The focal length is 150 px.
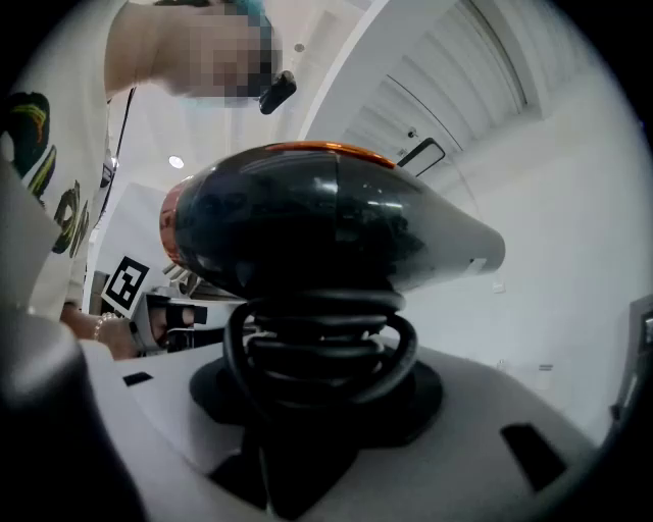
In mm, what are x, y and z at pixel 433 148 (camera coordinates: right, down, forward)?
(749, -765, 808)

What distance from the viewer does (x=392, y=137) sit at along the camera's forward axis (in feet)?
3.660

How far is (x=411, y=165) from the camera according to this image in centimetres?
99.1

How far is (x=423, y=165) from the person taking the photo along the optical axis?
3.181 feet

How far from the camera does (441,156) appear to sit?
0.854 m

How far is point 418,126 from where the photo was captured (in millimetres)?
970

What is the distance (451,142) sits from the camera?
1021 mm

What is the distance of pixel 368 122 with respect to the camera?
1018 mm

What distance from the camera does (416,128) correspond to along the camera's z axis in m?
0.992

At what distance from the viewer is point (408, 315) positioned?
1.358 meters
